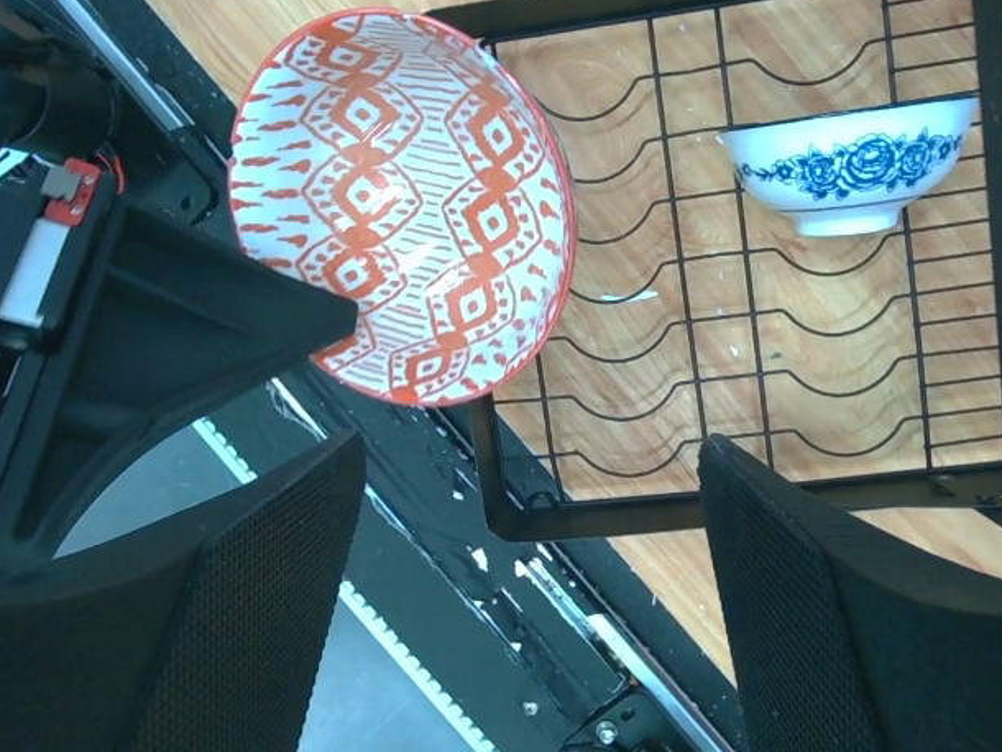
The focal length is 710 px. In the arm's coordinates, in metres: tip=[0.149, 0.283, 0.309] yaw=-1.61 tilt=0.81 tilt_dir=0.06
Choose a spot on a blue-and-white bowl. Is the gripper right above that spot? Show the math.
Blue-and-white bowl: pixel (848, 165)
Spot straight below the gripper: (595, 358)
Gap right in the picture: about 0.115 m
Gap up in the picture: about 0.094 m
Picture right, in the arm's axes = (cos(yaw), sin(yaw)) = (cos(-1.61), sin(-1.61)) = (-0.039, -0.999)
Picture up, in the arm's axes = (-sin(yaw), cos(yaw)) = (0.999, -0.039)
Move = gap right * picture right + gap up * picture up = 0.115 * (-0.039, -0.999) + 0.094 * (0.999, -0.039) = (0.089, -0.119) m
New position = tip + move = (0.149, 0.283) + (0.089, -0.119) = (0.238, 0.164) m
Distance to move = sqrt(0.089^2 + (-0.119)^2) = 0.149 m
Lined up (within 0.02 m)? 0.149 >= 0.02, so no
